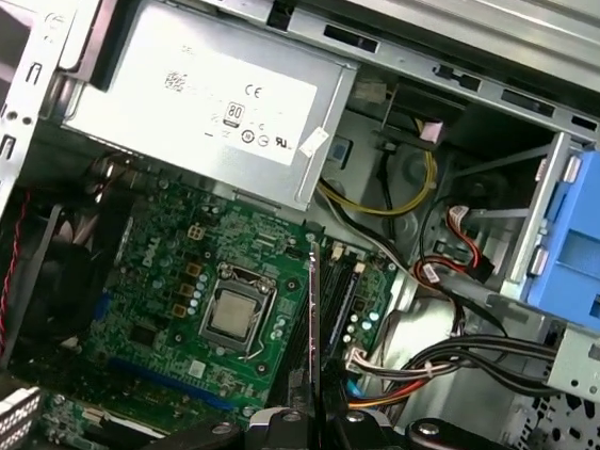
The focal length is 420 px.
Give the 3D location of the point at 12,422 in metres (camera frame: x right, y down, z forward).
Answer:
(-0.217, 0.149, 0.310)

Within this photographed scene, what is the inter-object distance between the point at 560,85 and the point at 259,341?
272 mm

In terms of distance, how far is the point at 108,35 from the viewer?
204 mm

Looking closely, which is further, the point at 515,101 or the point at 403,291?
the point at 403,291

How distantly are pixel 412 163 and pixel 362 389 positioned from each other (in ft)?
0.654

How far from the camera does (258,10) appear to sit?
8.00 inches

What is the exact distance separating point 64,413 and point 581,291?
1.281ft

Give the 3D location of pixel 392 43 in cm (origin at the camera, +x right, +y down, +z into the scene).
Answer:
(4.5, -8.8, 20.4)

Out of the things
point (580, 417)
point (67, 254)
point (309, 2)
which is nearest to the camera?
point (309, 2)

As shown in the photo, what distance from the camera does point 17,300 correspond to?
0.690 ft

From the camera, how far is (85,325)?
29.4cm

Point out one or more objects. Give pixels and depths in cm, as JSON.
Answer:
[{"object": "CPU socket", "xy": [234, 315], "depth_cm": 35.0}]

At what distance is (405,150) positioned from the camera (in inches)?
14.44

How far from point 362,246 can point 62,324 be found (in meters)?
0.232

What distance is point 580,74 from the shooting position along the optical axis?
14.59 inches

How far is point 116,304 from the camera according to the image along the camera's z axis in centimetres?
35.4

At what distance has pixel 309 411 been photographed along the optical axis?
0.418ft

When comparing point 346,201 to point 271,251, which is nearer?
point 346,201
